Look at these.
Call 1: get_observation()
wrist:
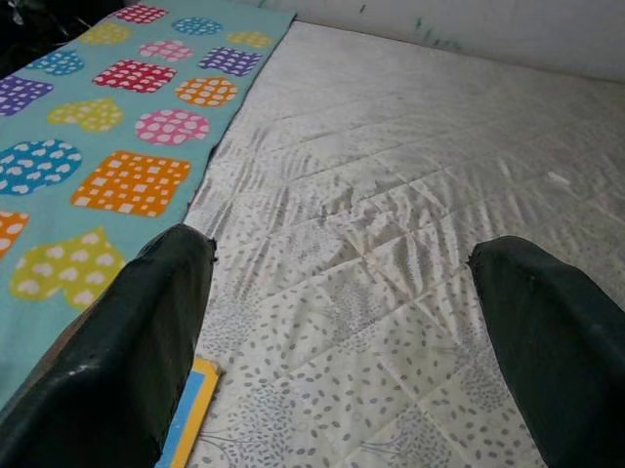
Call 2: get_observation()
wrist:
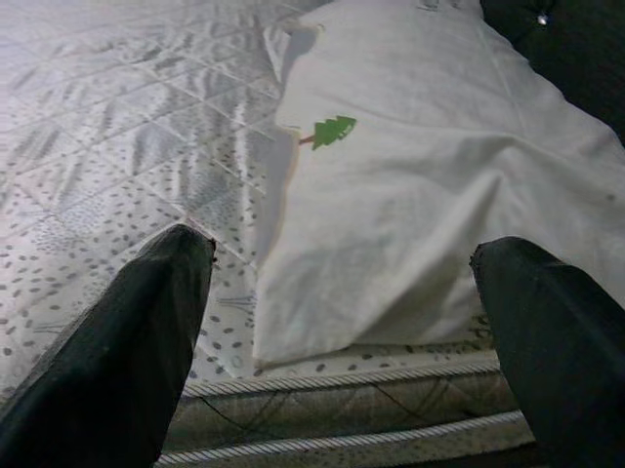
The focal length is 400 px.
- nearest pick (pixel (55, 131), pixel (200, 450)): pixel (200, 450)
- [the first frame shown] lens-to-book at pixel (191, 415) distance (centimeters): 37.0
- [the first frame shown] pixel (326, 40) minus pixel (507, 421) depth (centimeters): 75.7
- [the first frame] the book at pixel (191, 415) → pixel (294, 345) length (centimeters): 12.6
